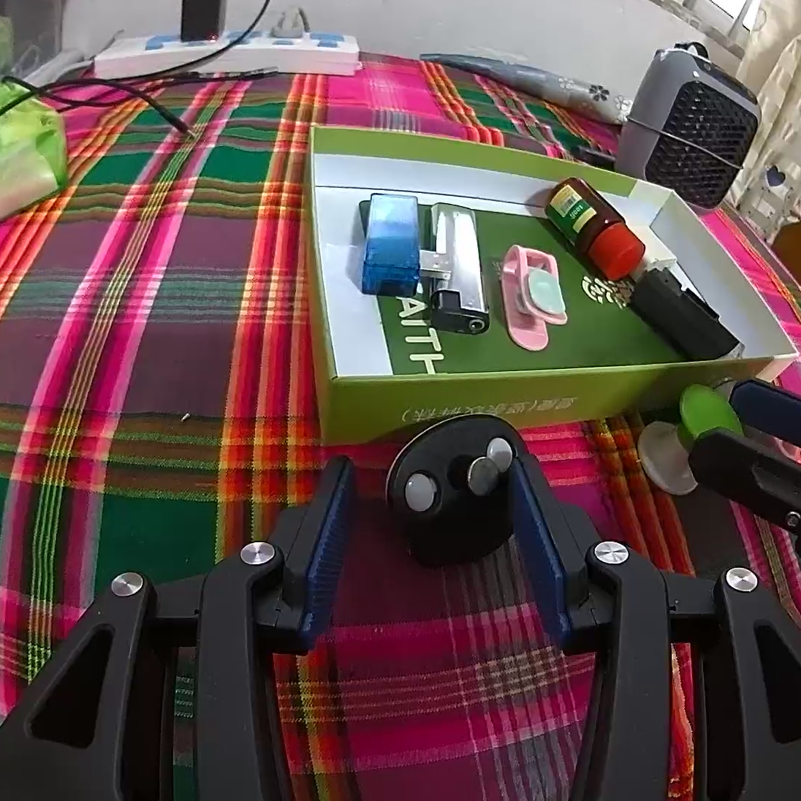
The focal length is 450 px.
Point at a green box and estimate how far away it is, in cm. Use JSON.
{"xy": [503, 399], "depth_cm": 13.1}
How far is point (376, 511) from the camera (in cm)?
12.4
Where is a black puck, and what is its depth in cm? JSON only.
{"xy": [452, 505], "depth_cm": 11.1}
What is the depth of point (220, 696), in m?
0.043
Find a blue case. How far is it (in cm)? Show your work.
Location: (388, 245)
Endpoints: (365, 244), (420, 247)
Apparent size = √((420 - 365)² + (247 - 244)²) = 55 px
Real size ≈ 2.2 cm
Distance from the camera = focal length × real size / apparent size = 450 × 2.2 / 55 = 18.0 cm
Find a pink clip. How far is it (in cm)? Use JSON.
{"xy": [533, 297], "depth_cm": 16.5}
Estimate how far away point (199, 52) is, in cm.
29.1
